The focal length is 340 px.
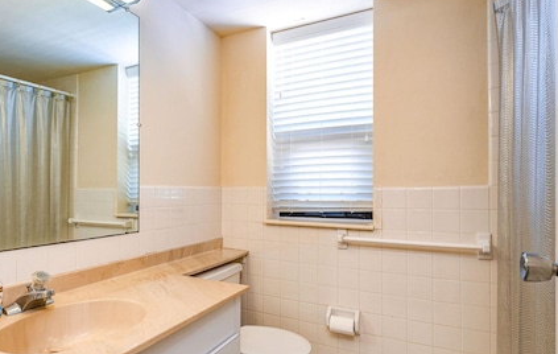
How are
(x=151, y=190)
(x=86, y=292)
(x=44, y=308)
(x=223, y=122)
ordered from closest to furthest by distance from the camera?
(x=44, y=308)
(x=86, y=292)
(x=151, y=190)
(x=223, y=122)

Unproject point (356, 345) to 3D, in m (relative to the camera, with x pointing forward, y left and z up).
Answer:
(1.88, -0.41, -0.93)

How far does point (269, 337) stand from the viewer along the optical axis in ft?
5.67

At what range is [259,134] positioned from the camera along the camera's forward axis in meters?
2.22

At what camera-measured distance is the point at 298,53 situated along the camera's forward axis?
2.25 m

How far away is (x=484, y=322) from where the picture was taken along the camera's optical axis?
1703mm

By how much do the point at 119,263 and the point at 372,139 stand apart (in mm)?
1471

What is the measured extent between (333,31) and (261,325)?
1843mm

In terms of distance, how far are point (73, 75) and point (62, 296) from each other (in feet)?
2.94

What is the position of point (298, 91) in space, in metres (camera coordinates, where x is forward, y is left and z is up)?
(2.22, -0.10, 0.52)

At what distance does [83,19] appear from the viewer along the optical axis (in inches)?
54.7

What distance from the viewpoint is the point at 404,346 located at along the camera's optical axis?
1.81 meters

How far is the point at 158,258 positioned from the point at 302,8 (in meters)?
1.58

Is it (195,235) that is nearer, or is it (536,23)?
(536,23)

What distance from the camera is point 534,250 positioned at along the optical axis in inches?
48.9

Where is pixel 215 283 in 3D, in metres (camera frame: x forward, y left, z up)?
(1.35, 0.27, -0.44)

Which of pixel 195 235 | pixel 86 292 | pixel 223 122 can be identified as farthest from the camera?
pixel 223 122

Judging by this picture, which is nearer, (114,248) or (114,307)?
(114,307)

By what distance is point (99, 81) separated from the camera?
1444mm

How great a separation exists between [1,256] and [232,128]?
1546mm

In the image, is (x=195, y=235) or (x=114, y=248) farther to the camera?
(x=195, y=235)

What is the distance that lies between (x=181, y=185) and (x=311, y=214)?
32.4 inches

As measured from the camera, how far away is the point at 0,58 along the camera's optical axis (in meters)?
1.08
